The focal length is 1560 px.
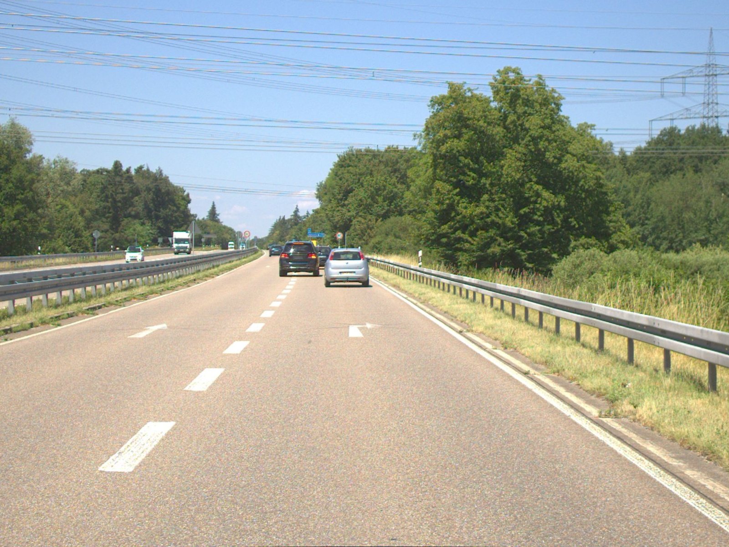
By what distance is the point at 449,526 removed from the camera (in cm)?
854

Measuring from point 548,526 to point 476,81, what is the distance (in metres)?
72.1

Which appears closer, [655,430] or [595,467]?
[595,467]

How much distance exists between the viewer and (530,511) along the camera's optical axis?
9.09 meters

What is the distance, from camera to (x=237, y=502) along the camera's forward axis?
929 cm

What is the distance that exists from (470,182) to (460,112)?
11.7 ft

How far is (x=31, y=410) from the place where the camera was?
14.5 metres

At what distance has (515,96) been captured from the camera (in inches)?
3076

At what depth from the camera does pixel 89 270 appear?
4126cm

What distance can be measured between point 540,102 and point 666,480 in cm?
6863

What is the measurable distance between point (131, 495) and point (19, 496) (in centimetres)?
67

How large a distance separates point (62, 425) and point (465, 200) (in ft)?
218

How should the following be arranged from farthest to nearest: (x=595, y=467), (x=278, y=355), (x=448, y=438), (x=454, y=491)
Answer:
(x=278, y=355)
(x=448, y=438)
(x=595, y=467)
(x=454, y=491)

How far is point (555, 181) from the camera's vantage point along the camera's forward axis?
3071 inches

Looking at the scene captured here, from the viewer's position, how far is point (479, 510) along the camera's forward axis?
29.9ft

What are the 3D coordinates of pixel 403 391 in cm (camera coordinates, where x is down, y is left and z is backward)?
(124, -42, -1651)

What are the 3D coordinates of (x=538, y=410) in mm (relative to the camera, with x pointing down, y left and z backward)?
(1269, -1620, -14509)

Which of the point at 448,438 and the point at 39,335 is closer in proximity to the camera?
the point at 448,438

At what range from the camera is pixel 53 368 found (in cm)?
1954

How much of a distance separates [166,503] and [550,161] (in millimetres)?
70023

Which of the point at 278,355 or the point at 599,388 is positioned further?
the point at 278,355

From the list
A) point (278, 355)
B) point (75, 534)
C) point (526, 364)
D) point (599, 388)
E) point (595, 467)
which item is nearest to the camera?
point (75, 534)

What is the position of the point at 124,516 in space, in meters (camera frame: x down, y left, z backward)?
(1.36, 1.36, -8.82)
